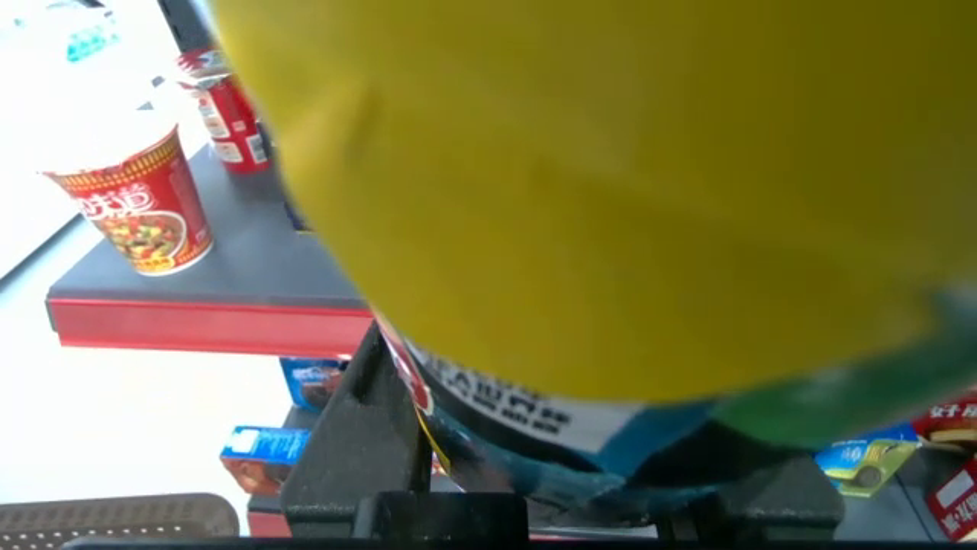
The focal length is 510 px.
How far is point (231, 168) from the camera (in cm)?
49.7
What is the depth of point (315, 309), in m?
0.363
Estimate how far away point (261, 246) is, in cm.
41.4
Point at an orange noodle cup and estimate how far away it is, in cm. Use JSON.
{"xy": [133, 193], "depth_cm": 34.3}
